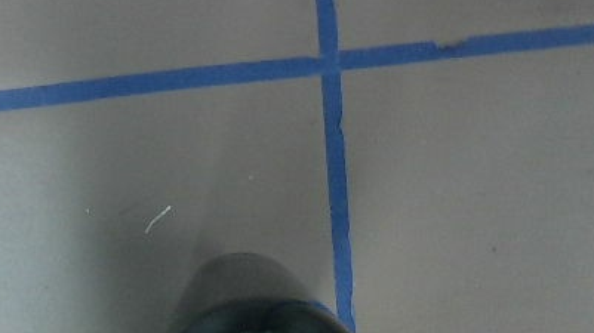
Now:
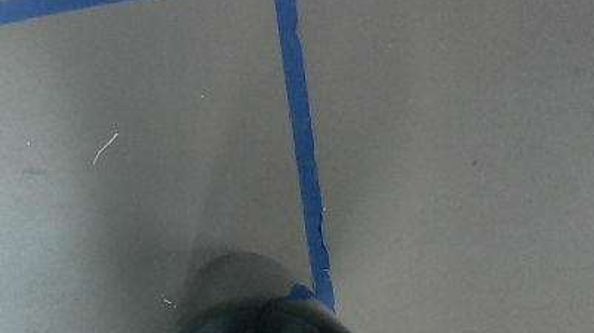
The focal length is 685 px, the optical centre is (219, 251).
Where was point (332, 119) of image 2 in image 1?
[367, 204]
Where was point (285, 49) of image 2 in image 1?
[328, 139]
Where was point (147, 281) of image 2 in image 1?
out of view
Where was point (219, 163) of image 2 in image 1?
[262, 238]
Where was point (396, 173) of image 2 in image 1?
[422, 256]
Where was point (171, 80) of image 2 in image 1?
[223, 161]
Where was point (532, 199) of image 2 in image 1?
[544, 285]
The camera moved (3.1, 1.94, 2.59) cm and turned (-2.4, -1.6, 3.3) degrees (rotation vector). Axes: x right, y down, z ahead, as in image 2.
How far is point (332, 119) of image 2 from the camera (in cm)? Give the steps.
Match in image 1: (367, 204)
Lens distortion: small
With the camera's turn undone = (367, 204) rotated by (2.4, 1.6, -3.3) degrees = (384, 166)
Shift in x = 384 − 332 = 52 px
Pixels from centre = 384 − 219 = 165 px
Depth = (focal length × move right − pixels from centre × move ahead) / shift = (685 × 3.1 − 165 × 2.59) / 52 = (2123.5 − 427.35) / 52 = 1696.15 / 52 = 32.6 cm
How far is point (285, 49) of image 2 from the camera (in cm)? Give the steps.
Match in image 1: (328, 139)
Lens distortion: small
With the camera's turn undone = (328, 139) rotated by (2.4, 1.6, -3.3) degrees = (341, 102)
Shift in x = 341 − 285 = 56 px
Pixels from centre = 341 − 219 = 122 px
Depth = (focal length × move right − pixels from centre × move ahead) / shift = (685 × 3.1 − 122 × 2.59) / 56 = (2123.5 − 315.98) / 56 = 1807.52 / 56 = 32.3 cm
